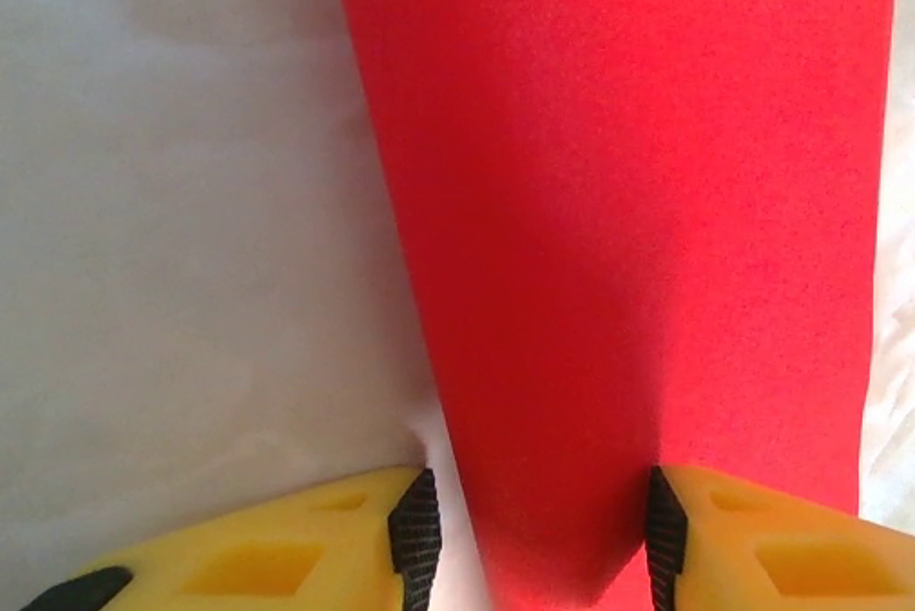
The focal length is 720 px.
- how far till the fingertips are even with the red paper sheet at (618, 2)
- 0.020 meters.
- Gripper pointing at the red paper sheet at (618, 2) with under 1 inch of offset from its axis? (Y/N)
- N.
